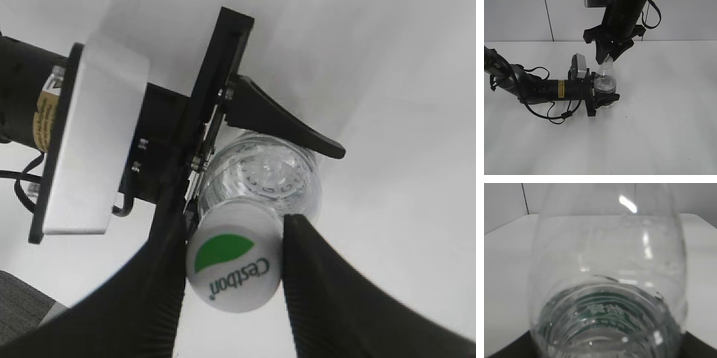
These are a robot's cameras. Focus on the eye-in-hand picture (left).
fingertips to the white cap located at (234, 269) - 0.6in
